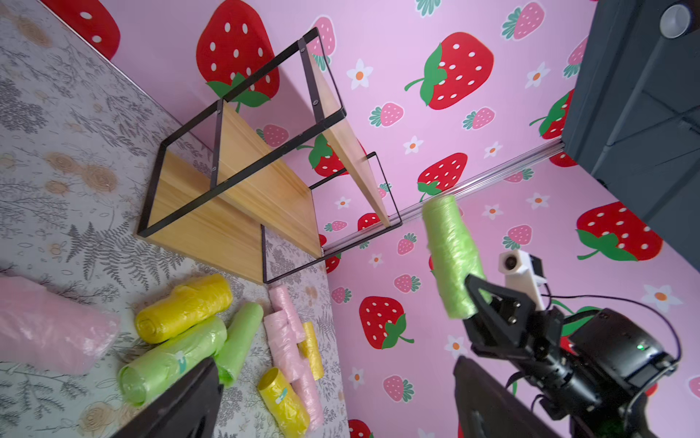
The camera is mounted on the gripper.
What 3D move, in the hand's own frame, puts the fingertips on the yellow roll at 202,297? The gripper should go 22.5 centimetres to the left, 18.7 centimetres down and 24.6 centimetres forward.
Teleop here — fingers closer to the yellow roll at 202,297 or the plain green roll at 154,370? It would be the plain green roll.
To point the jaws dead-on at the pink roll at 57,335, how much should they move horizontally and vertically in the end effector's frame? To line the gripper up with the pink roll at 57,335 in its own frame, it should move 27.5 centimetres to the left and 10.5 centimetres down.
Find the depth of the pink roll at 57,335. I'd say 23.6 centimetres.
